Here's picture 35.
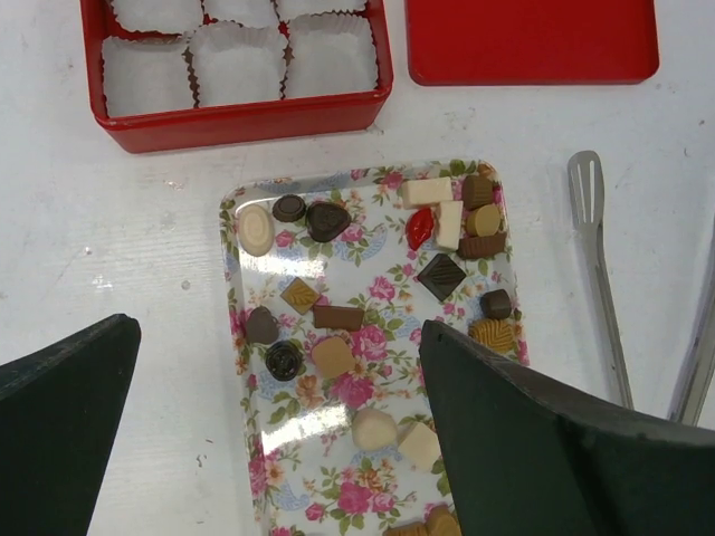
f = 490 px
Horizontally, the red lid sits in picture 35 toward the right.
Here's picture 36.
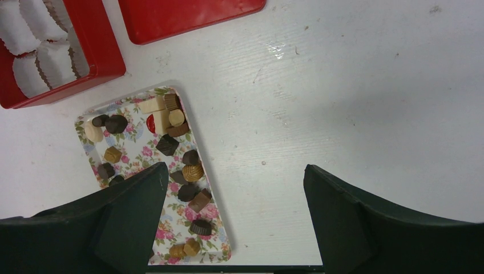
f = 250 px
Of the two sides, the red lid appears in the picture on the left.
